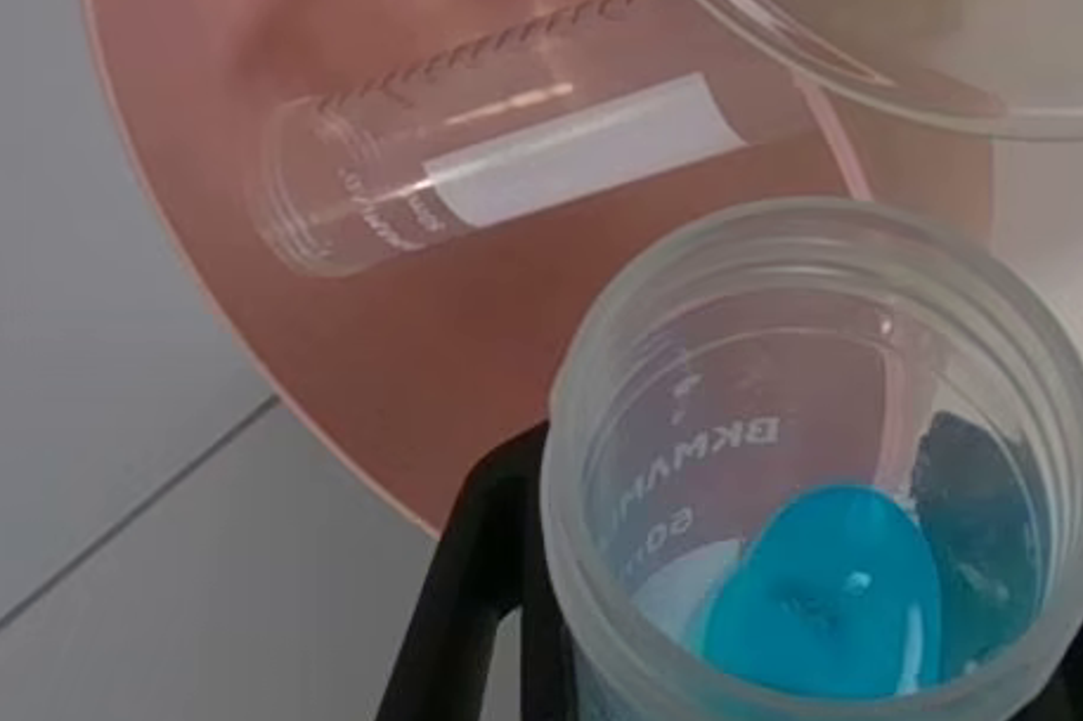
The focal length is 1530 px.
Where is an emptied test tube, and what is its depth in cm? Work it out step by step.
Position in the image: (611, 88)
Opposite edges: (492, 34), (546, 206)
Span in pixels = √((546 − 492)² + (206 − 34)²) = 180 px
Physical span ≈ 2.7 cm
Distance = focal length × physical span / span in pixels = 1530 × 2.7 / 180 = 22.9 cm
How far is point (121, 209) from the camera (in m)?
0.35
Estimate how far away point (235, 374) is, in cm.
41.3
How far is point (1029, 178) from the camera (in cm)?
24.6
